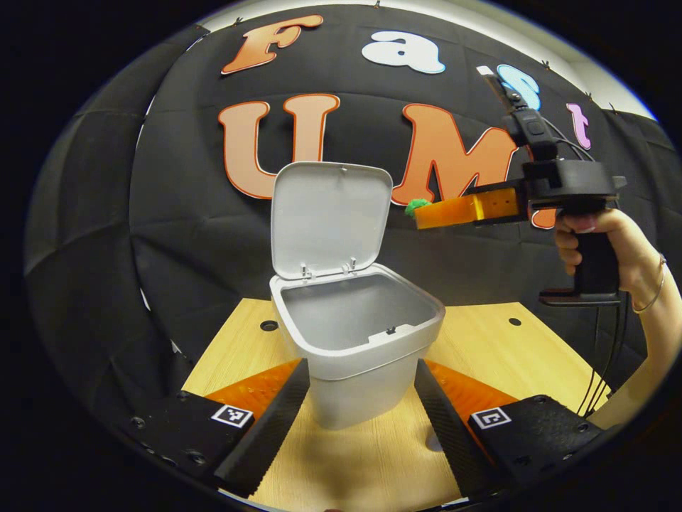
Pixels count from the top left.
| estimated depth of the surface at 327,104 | 16.8 inches |
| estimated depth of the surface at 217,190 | 21.2 inches |
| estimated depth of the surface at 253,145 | 19.1 inches |
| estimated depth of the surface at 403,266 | 26.8 inches |
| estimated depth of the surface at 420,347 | 11.1 inches |
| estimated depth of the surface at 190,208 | 21.1 inches |
